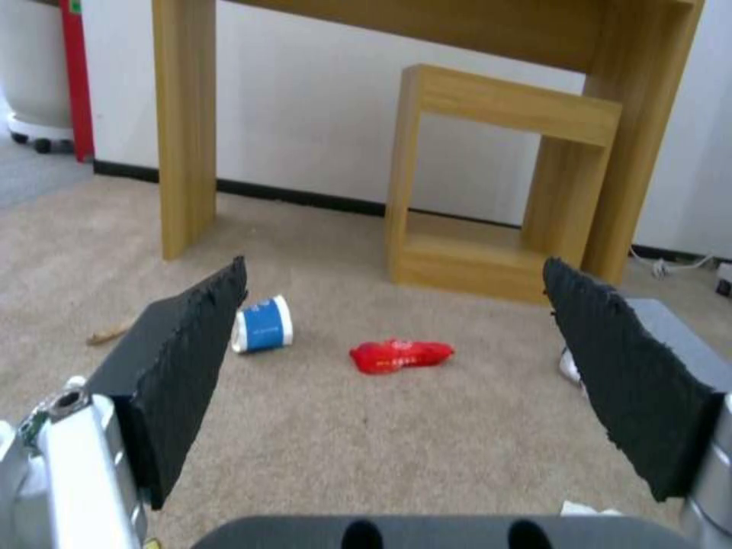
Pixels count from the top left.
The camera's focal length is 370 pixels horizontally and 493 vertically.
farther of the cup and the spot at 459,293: the spot at 459,293
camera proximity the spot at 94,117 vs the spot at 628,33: the spot at 628,33
